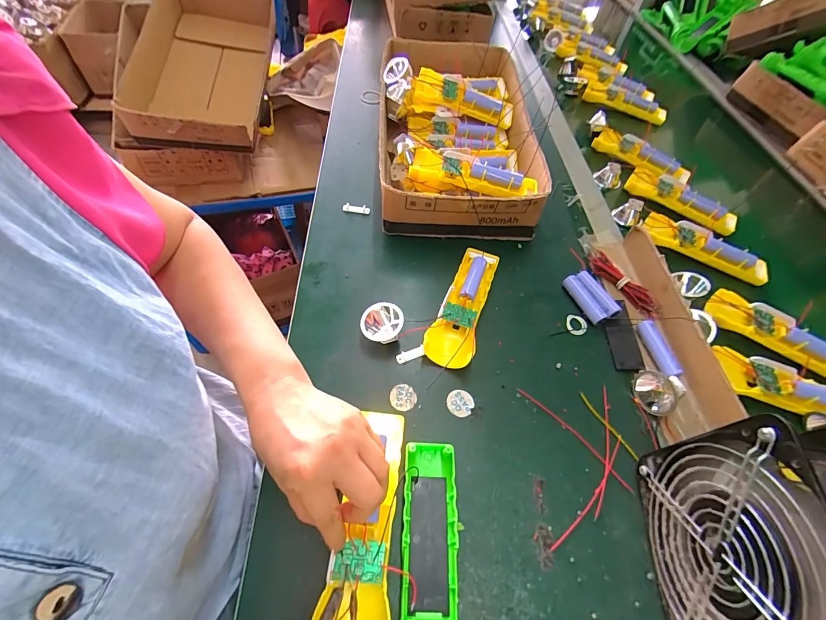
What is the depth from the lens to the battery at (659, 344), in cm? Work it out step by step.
Edge pixels: (643, 320), (675, 376)
Actual size across the line of sight ≈ 7.1 cm
Apparent size = √((675 - 643)² + (376 - 320)²) = 64 px
Focal length ≈ 360 px
Depth = focal length × actual size / apparent size = 360 × 7.1 / 64 = 39.9 cm
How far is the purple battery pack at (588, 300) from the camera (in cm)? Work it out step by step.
Edge pixels: (570, 275), (609, 318)
Actual size across the line of sight ≈ 7.0 cm
Apparent size = √((609 - 570)² + (318 - 275)²) = 58 px
Depth = focal length × actual size / apparent size = 360 × 7.0 / 58 = 43.4 cm
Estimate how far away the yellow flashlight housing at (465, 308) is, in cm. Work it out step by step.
Edge pixels: (480, 250), (442, 367)
Actual size across the line of sight ≈ 13.7 cm
Apparent size = √((480 - 442)² + (367 - 250)²) = 123 px
Depth = focal length × actual size / apparent size = 360 × 13.7 / 123 = 40.1 cm
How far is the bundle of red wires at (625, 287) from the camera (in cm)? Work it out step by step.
Edge pixels: (587, 254), (654, 311)
Actual size across the line of sight ≈ 10.8 cm
Apparent size = √((654 - 587)² + (311 - 254)²) = 88 px
Depth = focal length × actual size / apparent size = 360 × 10.8 / 88 = 44.2 cm
